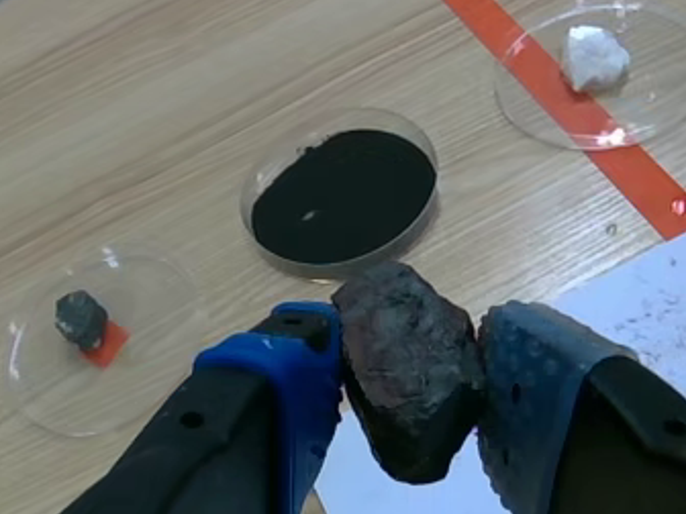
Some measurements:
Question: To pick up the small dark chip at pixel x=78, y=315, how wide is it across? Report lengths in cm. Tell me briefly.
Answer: Roughly 2.5 cm.

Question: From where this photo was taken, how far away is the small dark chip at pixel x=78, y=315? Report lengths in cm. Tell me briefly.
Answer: 33.7 cm.

